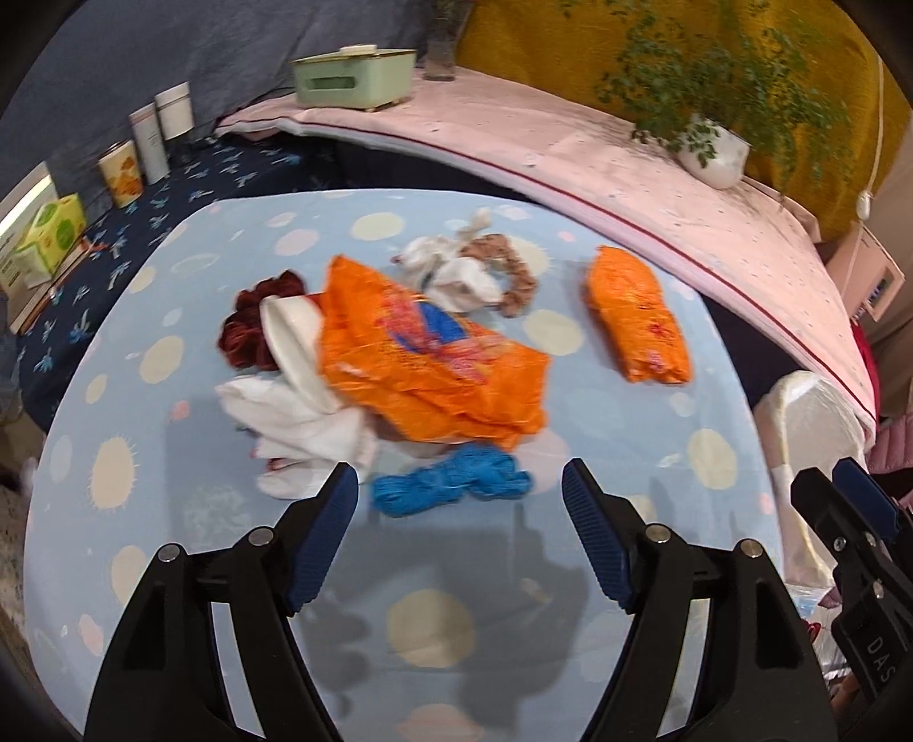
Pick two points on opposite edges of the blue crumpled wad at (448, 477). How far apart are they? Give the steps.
Actual size: about 7.8 cm
Opposite edges: (372, 489), (519, 467)
Size in the image = sqrt((519 - 372)^2 + (489 - 467)^2) = 149 px
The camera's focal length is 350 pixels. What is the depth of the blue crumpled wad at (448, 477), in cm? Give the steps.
Depth = focal length * actual size / size in the image = 350 * 7.8 / 149 = 18.3 cm
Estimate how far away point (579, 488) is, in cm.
10.0
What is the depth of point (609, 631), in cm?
14.2
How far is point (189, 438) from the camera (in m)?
0.184
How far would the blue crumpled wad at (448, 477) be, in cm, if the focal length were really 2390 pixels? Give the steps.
Depth = focal length * actual size / size in the image = 2390 * 7.8 / 149 = 125.1 cm
